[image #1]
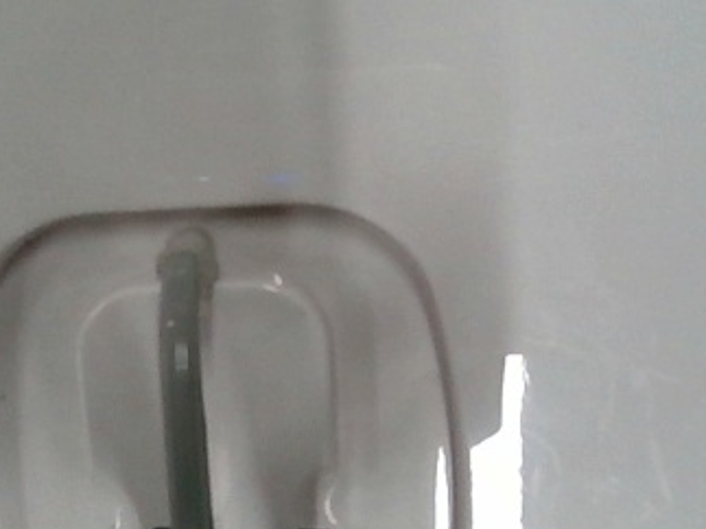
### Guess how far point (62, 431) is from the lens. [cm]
16.8 cm

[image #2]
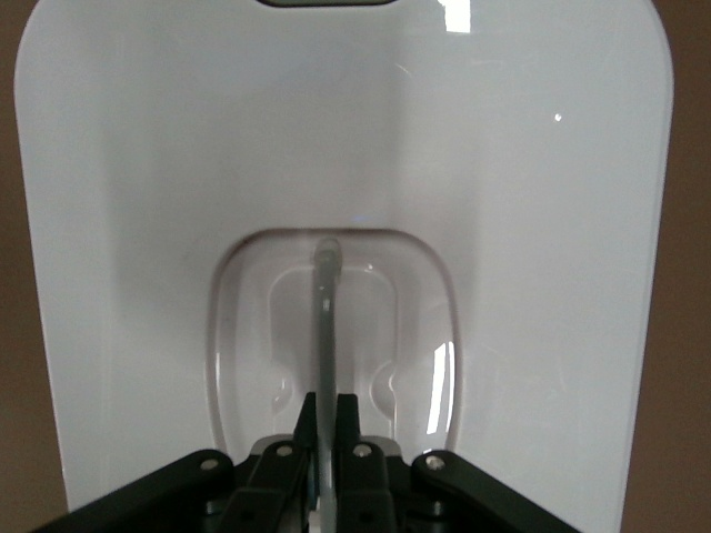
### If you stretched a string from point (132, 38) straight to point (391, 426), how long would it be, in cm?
17.4 cm

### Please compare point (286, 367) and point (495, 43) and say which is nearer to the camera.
point (495, 43)

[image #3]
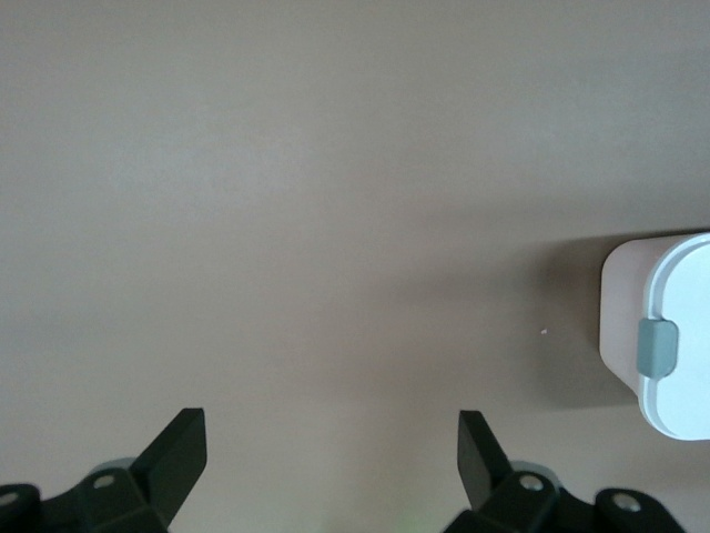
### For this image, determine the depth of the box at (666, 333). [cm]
44.5 cm

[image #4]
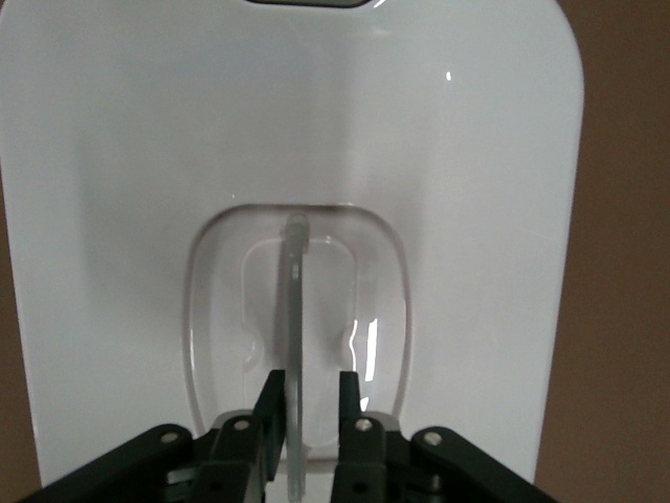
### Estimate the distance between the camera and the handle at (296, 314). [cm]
16.7 cm

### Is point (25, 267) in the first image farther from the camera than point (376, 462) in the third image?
no

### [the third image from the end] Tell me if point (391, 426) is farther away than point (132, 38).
yes

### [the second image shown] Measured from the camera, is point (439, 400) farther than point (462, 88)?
yes

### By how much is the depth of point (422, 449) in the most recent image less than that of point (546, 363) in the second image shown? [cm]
6.2 cm

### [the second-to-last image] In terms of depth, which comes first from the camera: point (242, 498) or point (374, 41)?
point (374, 41)

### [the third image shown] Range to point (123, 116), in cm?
54.4 cm

